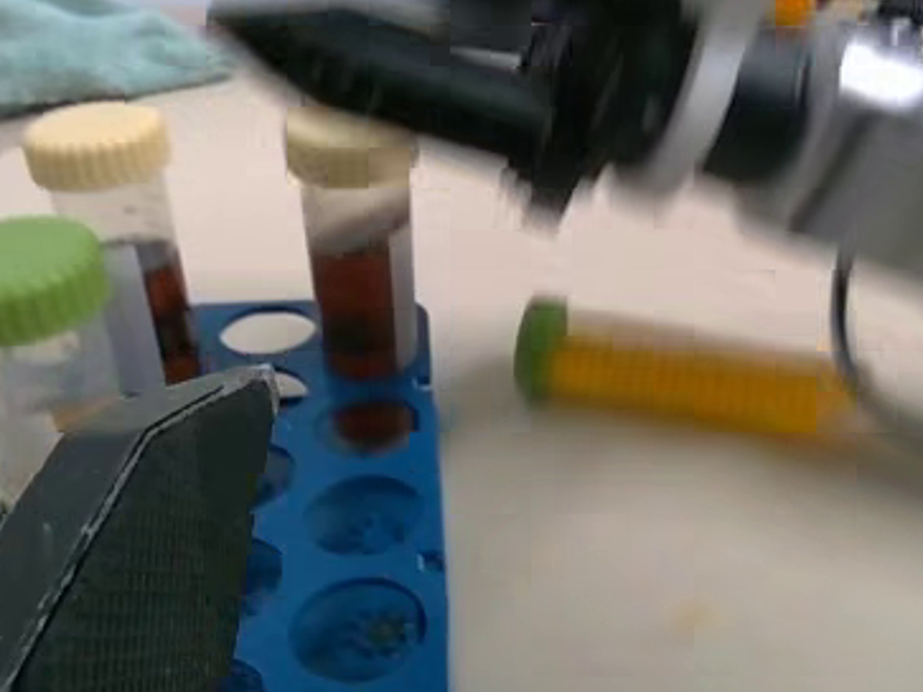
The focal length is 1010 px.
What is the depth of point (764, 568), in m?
0.278
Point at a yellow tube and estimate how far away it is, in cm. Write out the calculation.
Location: (608, 362)
Edge pixels: (678, 420), (691, 337)
Span in pixels = √((691 - 678)² + (420 - 337)²) = 84 px
Real span ≈ 2.9 cm
Depth = focal length · real span / span in pixels = 1010 · 2.9 / 84 = 34.9 cm
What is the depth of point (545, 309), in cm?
34.8
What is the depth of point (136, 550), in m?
0.069
